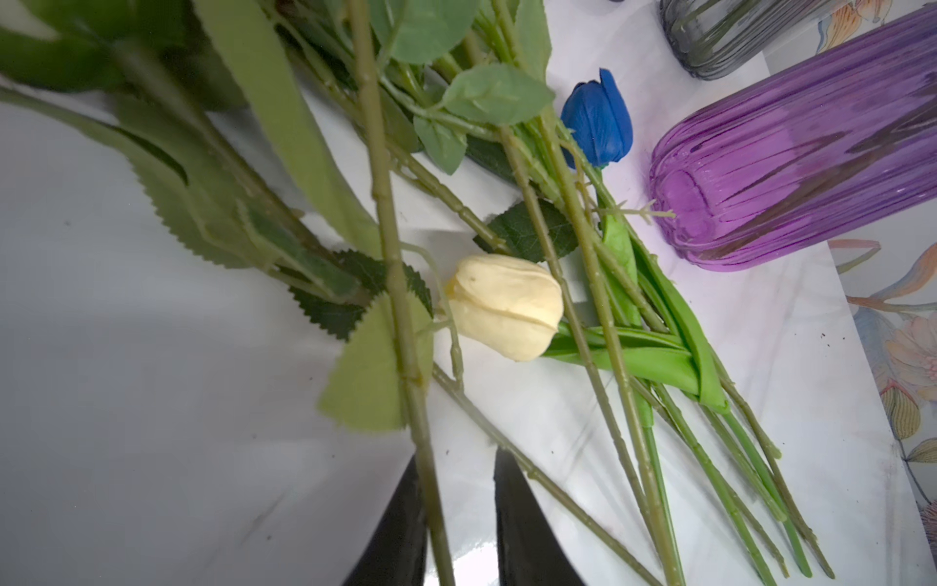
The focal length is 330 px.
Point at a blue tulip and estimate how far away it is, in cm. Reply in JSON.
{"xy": [599, 119], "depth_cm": 15.9}
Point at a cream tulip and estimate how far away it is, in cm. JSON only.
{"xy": [507, 303], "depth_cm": 10.3}
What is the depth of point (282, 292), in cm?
10.0
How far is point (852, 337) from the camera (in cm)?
41.2
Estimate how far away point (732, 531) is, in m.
0.192
